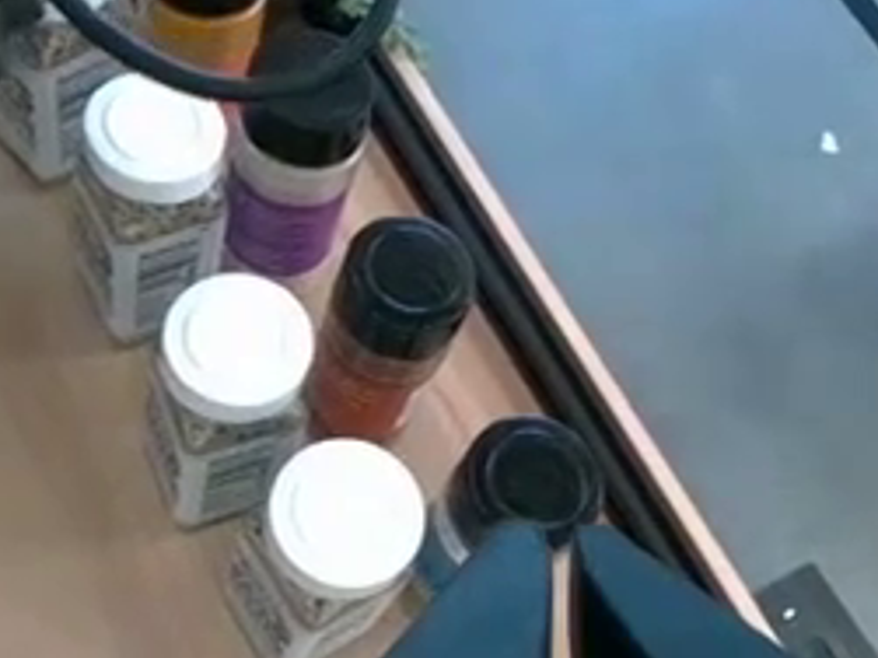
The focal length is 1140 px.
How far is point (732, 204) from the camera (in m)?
1.711
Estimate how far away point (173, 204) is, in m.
0.372
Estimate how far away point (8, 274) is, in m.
0.445
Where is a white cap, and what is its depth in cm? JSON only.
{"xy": [236, 323], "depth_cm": 34.0}
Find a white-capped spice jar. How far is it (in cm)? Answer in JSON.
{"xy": [148, 190], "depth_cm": 36.0}
